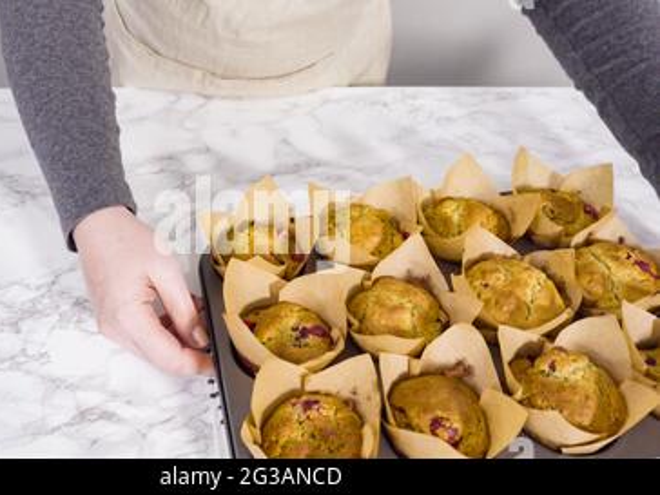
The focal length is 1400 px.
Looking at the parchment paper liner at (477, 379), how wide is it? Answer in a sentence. To grasp the parchment paper liner at (477, 379), the gripper must open about 9.4 cm.
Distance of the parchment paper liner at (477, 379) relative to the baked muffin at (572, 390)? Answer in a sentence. The vector from the baked muffin at (572, 390) to the parchment paper liner at (477, 379) has a length of 5.6 cm.
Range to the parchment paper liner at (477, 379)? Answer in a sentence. Seen from the camera, the parchment paper liner at (477, 379) lies at a depth of 84.8 cm.
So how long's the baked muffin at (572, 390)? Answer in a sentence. The estimated length of the baked muffin at (572, 390) is 7.4 cm.
